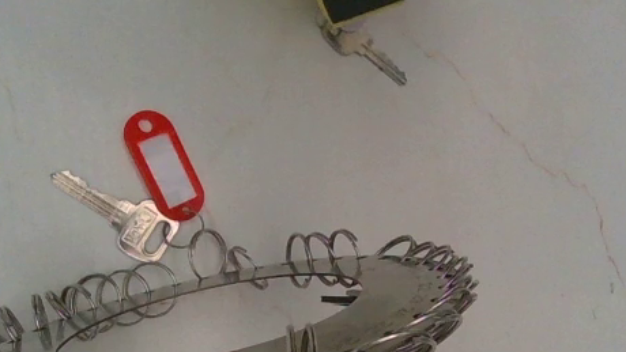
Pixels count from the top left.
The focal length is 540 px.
From this vantage point, how far off is the red-tagged key at (154, 143)?
About 0.22 m.
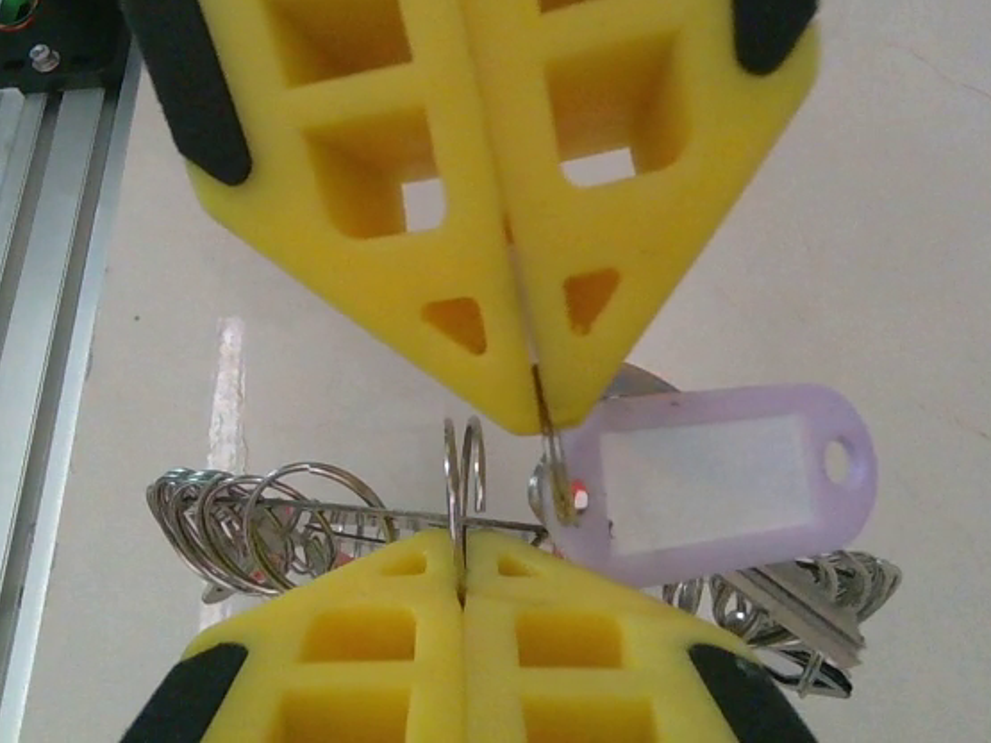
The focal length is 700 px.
From this vantage point, how far off is the small lilac-tagged key at (729, 479)?
About 0.09 m.
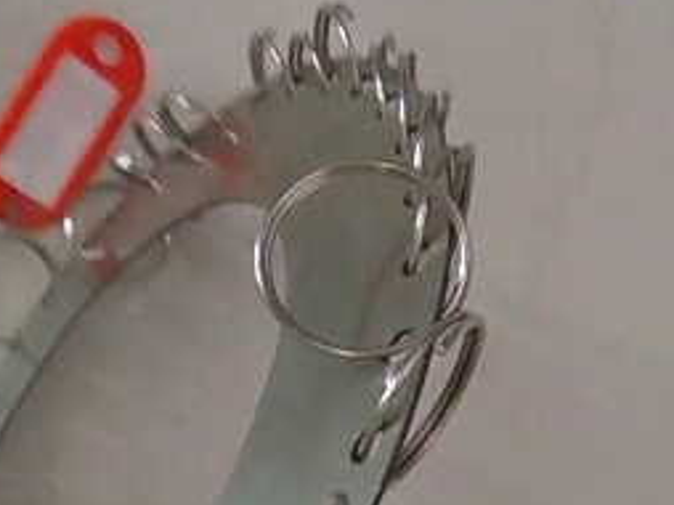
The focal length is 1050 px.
From this vantage point, how far off is the red key tag at (51, 139)?
About 0.21 m.
